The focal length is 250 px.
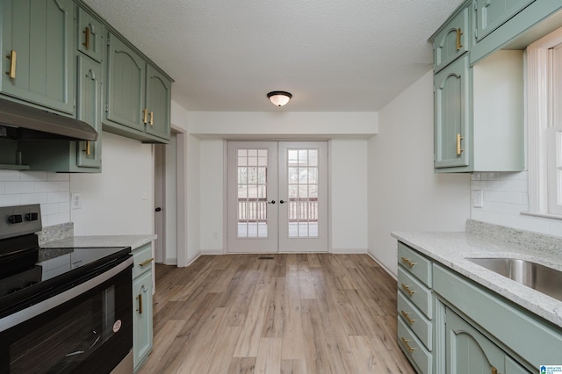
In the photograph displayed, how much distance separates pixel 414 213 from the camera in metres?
2.80

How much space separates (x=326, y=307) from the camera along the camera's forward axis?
2553 millimetres

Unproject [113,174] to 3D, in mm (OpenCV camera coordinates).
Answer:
(-1573, -120, 2316)

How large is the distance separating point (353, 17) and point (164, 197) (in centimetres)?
345

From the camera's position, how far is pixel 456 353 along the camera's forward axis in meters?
1.27

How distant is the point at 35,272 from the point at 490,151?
2.53 m

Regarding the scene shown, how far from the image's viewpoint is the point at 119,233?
2385 mm

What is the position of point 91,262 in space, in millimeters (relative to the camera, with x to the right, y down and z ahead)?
(-954, 378, 1241)

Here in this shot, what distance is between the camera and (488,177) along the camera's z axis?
1.81 metres

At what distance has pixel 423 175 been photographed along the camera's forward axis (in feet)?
8.54

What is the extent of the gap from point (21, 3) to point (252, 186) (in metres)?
3.50

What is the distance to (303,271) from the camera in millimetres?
3562

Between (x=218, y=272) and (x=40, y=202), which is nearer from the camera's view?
(x=40, y=202)

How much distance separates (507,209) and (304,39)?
189 cm

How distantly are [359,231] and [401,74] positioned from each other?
8.93ft

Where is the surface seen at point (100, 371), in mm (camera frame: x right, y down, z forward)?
(-911, 934, 1244)

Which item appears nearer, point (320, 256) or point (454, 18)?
point (454, 18)

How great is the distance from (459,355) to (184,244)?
3448 millimetres

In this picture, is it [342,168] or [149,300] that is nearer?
[149,300]

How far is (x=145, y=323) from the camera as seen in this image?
1.76 m

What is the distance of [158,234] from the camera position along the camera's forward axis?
3.90 metres

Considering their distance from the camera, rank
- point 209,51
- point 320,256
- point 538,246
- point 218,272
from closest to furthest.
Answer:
point 538,246
point 209,51
point 218,272
point 320,256

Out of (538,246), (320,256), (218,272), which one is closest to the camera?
(538,246)
